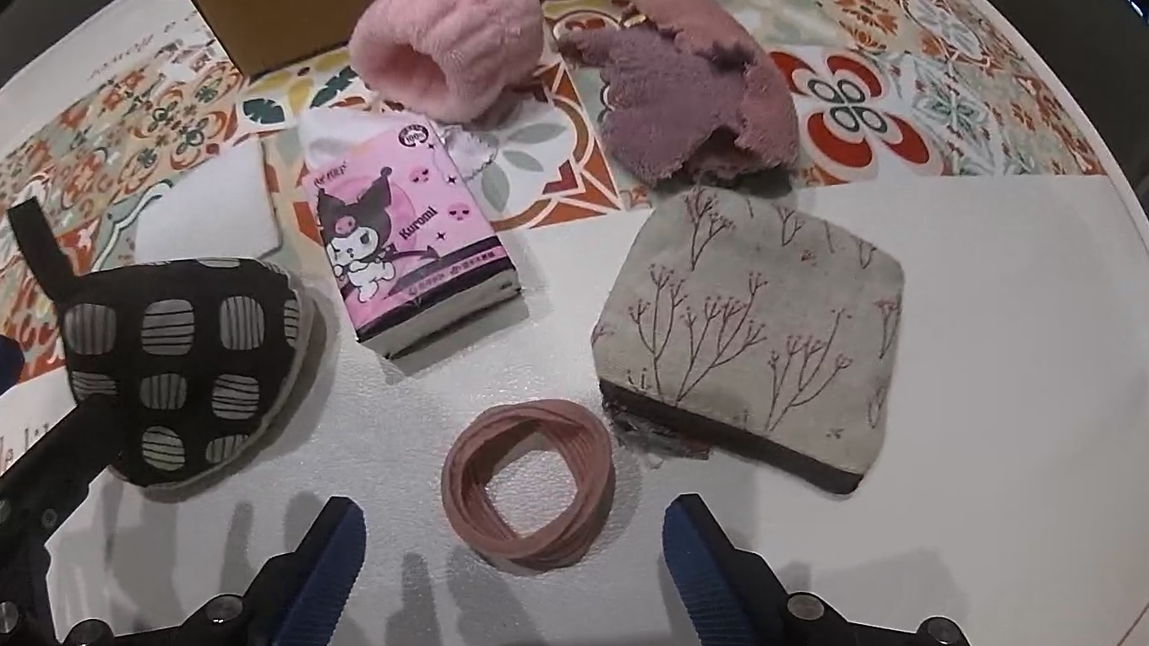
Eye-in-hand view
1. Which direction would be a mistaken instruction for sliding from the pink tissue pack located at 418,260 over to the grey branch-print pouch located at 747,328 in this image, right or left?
Left.
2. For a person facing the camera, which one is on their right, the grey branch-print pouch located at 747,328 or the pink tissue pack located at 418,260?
The pink tissue pack.
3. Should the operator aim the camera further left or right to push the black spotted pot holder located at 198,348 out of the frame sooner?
Right.
